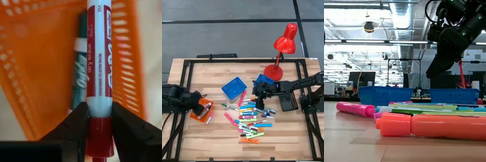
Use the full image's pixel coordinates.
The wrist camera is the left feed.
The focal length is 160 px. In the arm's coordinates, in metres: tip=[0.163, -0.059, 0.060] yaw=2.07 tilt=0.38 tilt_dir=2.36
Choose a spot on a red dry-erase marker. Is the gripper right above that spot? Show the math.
Red dry-erase marker: pixel (99, 67)
Spot straight below the gripper: (73, 87)
Error right in the picture ≈ -0.004 m
Error up in the picture ≈ 0.032 m
Picture right, in the arm's axes = (cos(yaw), sin(yaw)) = (cos(2.07), sin(2.07)) = (-0.479, 0.878)
Picture up, in the arm's axes = (-sin(yaw), cos(yaw)) = (-0.878, -0.479)
Move = error right * picture right + error up * picture up = -0.004 * (-0.479, 0.878) + 0.032 * (-0.878, -0.479) = (-0.026, -0.019) m
New position = tip + move = (0.163, -0.059) + (-0.026, -0.019) = (0.137, -0.078) m
Length of the move = sqrt((-0.026)^2 + (-0.019)^2) = 0.032 m
Lined up (within 0.02 m)? 0.032 >= 0.02, so no
